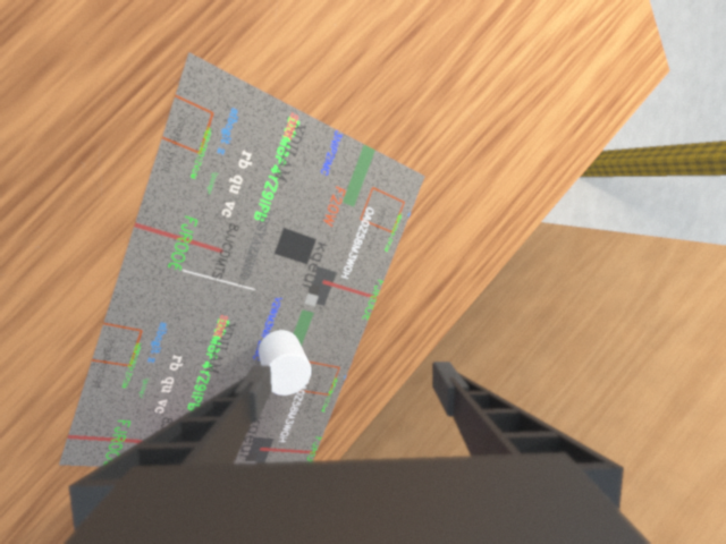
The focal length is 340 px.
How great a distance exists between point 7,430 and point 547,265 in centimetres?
93.9

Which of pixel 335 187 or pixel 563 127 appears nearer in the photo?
pixel 335 187

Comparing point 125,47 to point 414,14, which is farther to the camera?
point 414,14

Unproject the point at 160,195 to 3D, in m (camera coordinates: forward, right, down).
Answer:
(0.268, -0.158, -0.060)

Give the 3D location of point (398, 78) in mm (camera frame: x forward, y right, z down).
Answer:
(318, 33, -179)

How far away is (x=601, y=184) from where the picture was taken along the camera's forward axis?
144.8 cm

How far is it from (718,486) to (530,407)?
25.5 centimetres

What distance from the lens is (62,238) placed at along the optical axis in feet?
0.83

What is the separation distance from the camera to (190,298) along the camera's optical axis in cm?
29.4

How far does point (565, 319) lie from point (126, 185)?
0.78m

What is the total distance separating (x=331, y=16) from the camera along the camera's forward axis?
0.28 metres

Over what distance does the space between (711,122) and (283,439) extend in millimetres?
2326

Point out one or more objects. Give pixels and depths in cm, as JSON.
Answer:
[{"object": "cylinder", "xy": [285, 362], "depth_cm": 28.6}]

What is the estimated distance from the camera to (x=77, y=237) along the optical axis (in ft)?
0.84

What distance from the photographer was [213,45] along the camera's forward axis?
0.26m

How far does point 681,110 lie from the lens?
152.7 cm

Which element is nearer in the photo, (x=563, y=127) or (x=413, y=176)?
(x=413, y=176)

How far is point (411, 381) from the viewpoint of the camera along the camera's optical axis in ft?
2.94
